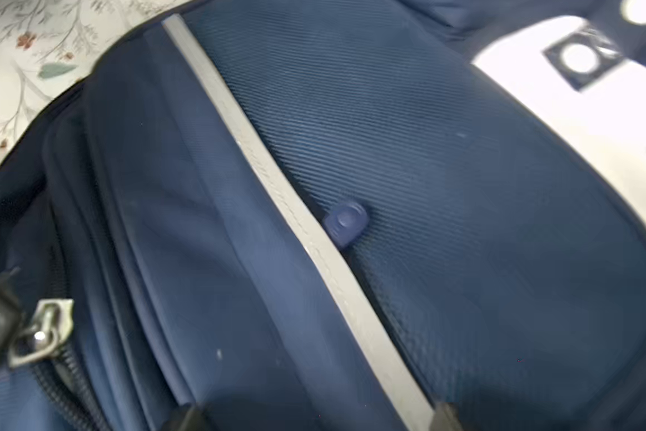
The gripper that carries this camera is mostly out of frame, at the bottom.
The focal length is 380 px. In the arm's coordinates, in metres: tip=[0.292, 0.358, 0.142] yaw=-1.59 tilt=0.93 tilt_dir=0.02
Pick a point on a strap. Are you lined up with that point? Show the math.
Strap: pixel (388, 366)
Spot straight below the gripper: (319, 422)
Offset right in the picture: about 0.021 m
Offset up in the picture: about 0.013 m
Picture right, in the arm's axes = (cos(yaw), sin(yaw)) = (cos(-1.59), sin(-1.59)) = (-0.019, -1.000)
Picture up, in the arm's axes = (-sin(yaw), cos(yaw)) = (1.000, -0.019)
Move = offset right * picture right + offset up * picture up = 0.021 * (-0.019, -1.000) + 0.013 * (1.000, -0.019) = (0.013, -0.021) m
New position = tip + move = (0.292, 0.358) + (0.013, -0.021) = (0.305, 0.337) m
Distance to move = sqrt(0.013^2 + (-0.021)^2) = 0.025 m
Lined up (within 0.02 m)? 0.025 >= 0.02, so no
